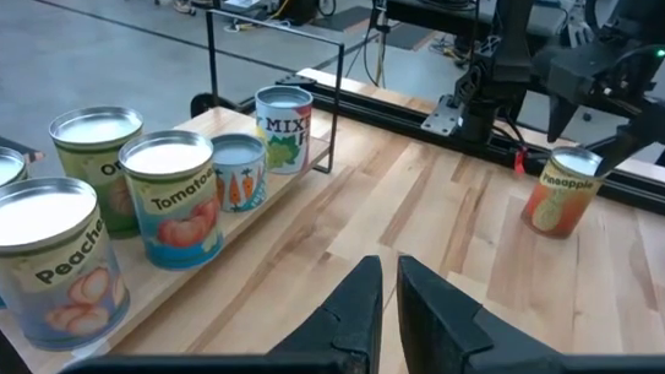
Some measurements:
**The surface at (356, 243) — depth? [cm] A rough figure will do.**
Approx. 46 cm.

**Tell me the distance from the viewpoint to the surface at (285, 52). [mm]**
Approx. 3816 mm.

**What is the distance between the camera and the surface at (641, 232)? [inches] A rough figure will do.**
Approx. 21 in.

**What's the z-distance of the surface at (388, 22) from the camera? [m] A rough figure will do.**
Approx. 1.12 m.

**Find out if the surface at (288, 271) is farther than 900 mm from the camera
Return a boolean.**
False

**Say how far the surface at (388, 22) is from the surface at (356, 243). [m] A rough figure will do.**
Approx. 0.85 m.

